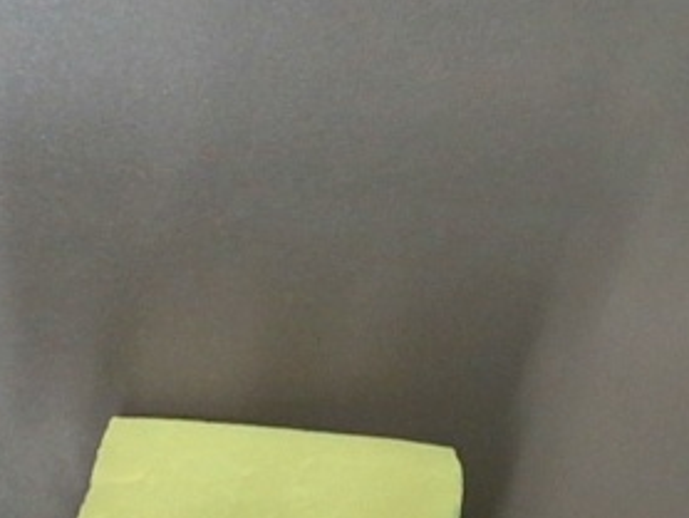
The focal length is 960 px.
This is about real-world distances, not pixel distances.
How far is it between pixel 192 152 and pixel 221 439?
0.050m

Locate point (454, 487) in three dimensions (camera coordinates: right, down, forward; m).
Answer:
(0.017, 0.035, 0.149)

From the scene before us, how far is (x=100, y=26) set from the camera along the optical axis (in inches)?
6.33

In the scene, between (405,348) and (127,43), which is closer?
(127,43)

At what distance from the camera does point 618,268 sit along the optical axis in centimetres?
19.1

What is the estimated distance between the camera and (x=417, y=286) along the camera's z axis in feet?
0.599

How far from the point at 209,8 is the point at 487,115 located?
5.5 centimetres

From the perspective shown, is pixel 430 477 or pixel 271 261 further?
pixel 271 261

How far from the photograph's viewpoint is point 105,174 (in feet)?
0.545

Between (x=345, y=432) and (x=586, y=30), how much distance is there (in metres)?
0.089

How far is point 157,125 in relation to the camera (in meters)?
0.166

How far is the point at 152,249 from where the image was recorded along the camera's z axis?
0.559ft

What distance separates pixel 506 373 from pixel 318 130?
61 mm

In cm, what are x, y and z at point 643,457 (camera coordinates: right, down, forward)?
(6.2, 4.1, 20.0)

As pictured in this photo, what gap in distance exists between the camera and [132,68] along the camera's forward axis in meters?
0.163

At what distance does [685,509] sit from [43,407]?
0.133 m

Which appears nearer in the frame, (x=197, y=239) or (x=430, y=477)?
(x=430, y=477)

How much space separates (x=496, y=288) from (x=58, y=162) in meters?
0.085

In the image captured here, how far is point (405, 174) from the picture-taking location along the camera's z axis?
6.99 inches

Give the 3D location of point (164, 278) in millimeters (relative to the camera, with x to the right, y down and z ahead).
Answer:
(-32, 3, 172)

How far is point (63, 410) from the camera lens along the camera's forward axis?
0.173 meters
